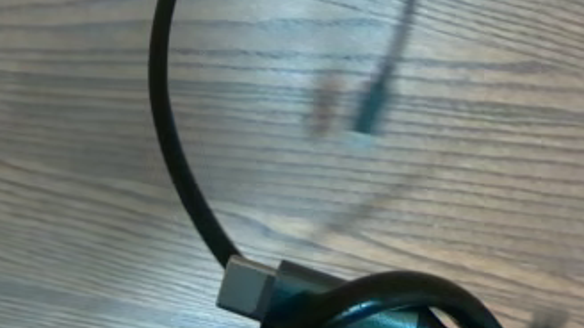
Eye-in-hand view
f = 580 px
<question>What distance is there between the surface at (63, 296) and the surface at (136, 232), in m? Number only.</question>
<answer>0.06</answer>
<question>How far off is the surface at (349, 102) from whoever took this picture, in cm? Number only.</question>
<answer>33</answer>
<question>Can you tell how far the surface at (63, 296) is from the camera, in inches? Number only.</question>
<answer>13</answer>
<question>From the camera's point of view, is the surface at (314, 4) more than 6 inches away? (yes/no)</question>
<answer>yes</answer>
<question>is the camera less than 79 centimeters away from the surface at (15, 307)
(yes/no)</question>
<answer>yes</answer>
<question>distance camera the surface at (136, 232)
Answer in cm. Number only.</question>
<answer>33</answer>
